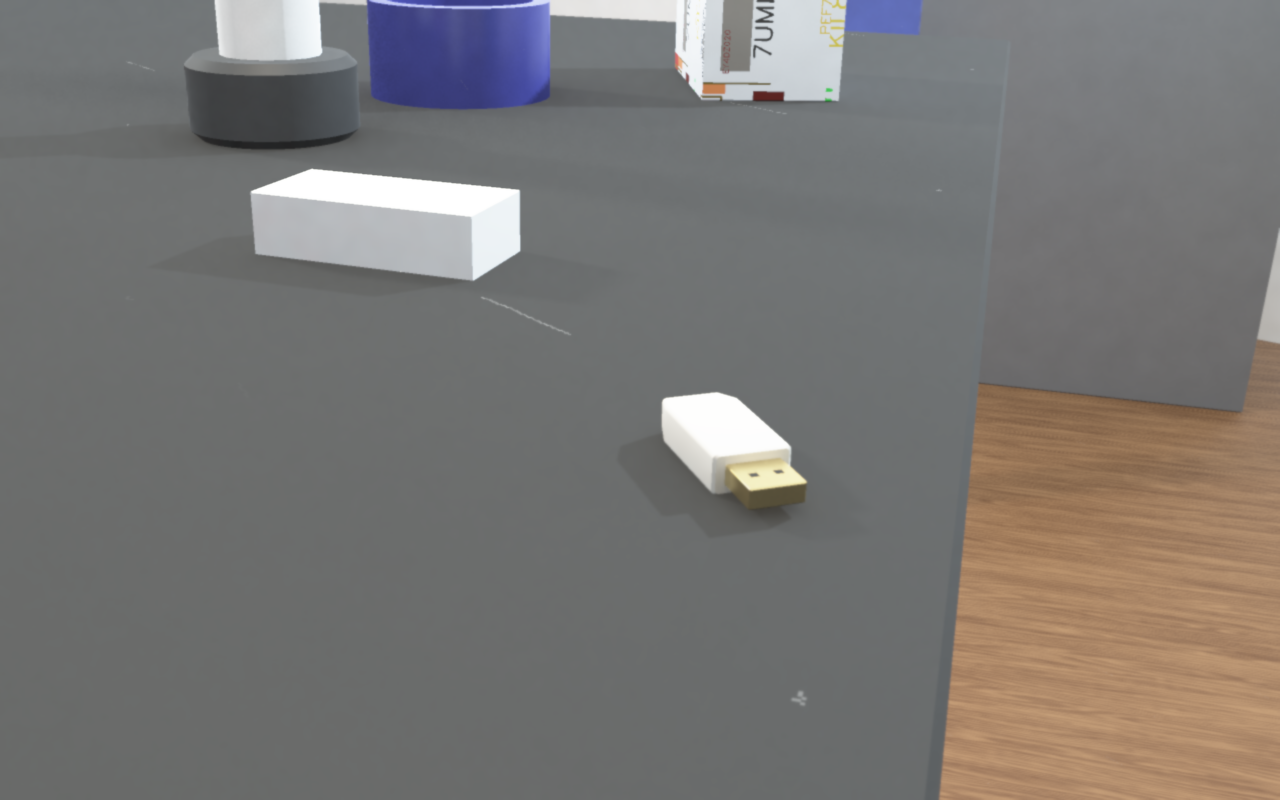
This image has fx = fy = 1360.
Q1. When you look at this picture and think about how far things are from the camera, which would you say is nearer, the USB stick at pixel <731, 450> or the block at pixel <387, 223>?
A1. The USB stick

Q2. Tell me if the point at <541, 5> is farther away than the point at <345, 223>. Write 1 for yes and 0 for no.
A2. 1

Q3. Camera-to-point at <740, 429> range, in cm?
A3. 27.6 centimetres

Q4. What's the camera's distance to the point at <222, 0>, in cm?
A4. 56.0 centimetres

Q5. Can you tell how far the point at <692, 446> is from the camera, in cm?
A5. 27.4 centimetres

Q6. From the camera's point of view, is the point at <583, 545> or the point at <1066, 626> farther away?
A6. The point at <1066, 626>

